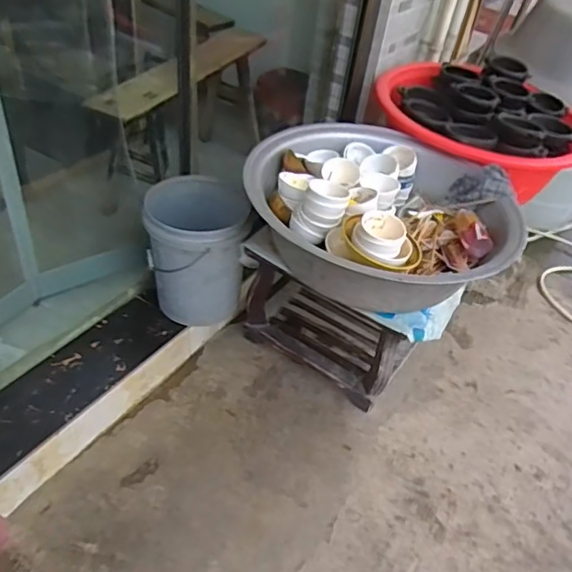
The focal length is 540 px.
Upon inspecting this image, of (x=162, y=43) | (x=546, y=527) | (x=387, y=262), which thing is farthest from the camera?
(x=162, y=43)

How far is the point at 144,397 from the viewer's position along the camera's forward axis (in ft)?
5.678

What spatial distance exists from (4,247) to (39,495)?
1050mm

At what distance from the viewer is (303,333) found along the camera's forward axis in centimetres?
194.3

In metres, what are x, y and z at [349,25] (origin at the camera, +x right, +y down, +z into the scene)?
(0.244, -0.957, 2.141)

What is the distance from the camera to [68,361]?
5.227 feet

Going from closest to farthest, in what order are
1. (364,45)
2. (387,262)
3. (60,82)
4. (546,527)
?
(387,262), (546,527), (60,82), (364,45)

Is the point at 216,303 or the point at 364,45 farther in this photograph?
the point at 364,45

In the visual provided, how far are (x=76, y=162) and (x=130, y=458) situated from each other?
104.7 centimetres

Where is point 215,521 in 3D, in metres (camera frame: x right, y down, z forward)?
(-0.195, 0.668, 1.463)

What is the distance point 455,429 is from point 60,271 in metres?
1.374

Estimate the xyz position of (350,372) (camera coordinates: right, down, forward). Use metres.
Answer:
(0.224, 0.309, 1.836)

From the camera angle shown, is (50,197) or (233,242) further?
(50,197)

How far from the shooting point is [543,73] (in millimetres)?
2532

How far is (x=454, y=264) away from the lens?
5.039ft

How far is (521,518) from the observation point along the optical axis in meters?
1.573

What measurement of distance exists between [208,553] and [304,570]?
26.1cm

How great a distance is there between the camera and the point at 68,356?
1616 millimetres

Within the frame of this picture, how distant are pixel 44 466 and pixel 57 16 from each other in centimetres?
151.3

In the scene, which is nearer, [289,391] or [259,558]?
[259,558]

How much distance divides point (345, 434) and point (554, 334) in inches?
42.85

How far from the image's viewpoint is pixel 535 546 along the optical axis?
4.930ft

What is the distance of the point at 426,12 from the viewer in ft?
7.622
